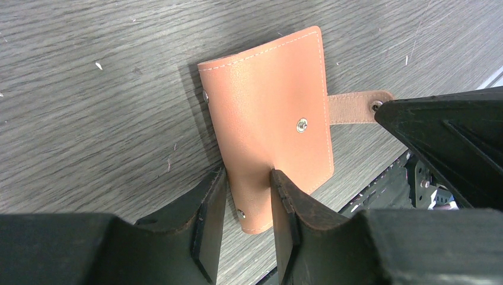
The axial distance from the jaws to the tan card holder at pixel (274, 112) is 2 centimeters.
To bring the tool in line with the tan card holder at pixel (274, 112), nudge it right.
